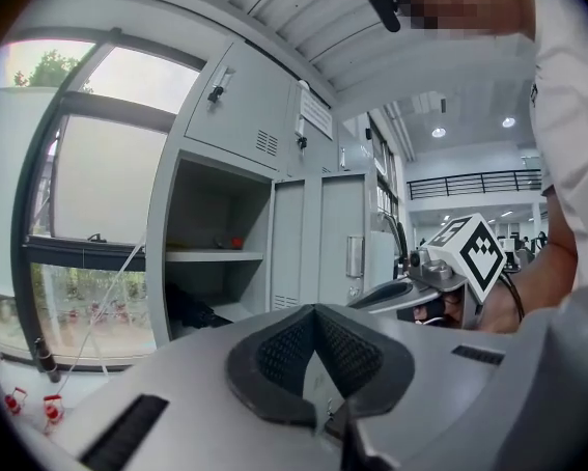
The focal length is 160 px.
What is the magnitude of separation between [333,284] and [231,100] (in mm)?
547

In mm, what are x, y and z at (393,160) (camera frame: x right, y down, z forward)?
(3681, -2829, 4823)

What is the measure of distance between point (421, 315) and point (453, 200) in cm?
691.9

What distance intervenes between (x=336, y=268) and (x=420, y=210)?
6.478m

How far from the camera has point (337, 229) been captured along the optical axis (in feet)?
1.179

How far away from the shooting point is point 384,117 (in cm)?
334.1

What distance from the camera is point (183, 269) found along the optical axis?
1.959ft

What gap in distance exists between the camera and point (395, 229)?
209.8cm

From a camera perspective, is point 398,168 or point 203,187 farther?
point 398,168

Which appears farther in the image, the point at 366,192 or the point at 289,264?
the point at 289,264

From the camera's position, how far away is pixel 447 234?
13.5 centimetres

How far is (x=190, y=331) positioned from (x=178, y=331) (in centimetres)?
3.0

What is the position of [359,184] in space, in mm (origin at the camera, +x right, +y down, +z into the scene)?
(152, -121, 338)

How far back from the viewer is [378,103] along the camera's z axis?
1200 mm

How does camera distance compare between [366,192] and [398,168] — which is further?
[398,168]

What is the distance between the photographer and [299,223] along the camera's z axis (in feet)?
1.305

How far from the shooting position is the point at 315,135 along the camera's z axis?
0.566 meters

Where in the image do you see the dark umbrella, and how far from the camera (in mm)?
(191, 308), 390 mm
